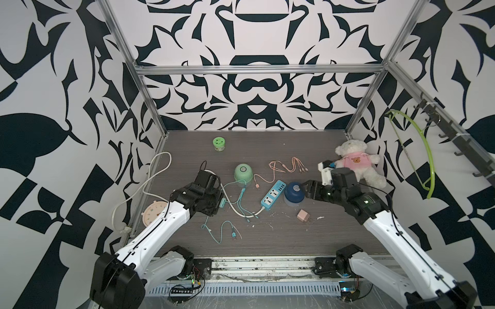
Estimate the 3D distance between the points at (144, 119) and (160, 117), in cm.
12.9
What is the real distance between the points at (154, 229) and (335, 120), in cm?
113.6
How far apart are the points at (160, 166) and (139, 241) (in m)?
0.671
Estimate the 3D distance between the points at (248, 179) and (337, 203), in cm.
40.6
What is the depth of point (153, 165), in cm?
112.2
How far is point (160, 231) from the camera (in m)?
0.474
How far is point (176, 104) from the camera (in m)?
1.114
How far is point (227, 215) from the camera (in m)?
0.891
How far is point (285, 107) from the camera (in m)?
1.135
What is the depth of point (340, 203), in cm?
60.8
